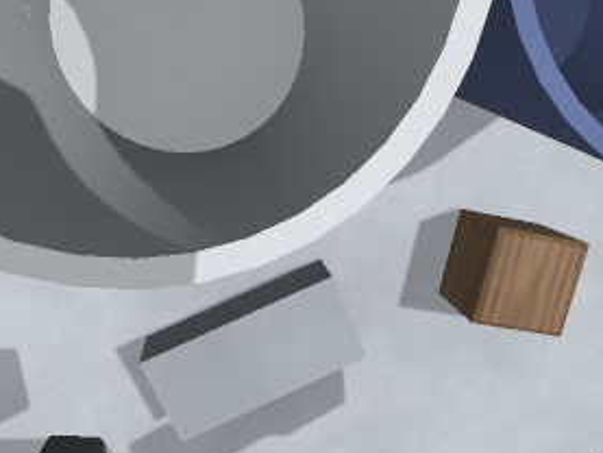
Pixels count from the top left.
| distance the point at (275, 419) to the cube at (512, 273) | 3.2 inches |
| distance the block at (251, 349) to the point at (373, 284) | 1.6 inches |
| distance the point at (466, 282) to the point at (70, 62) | 4.5 inches |
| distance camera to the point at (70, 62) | 5.4 inches |
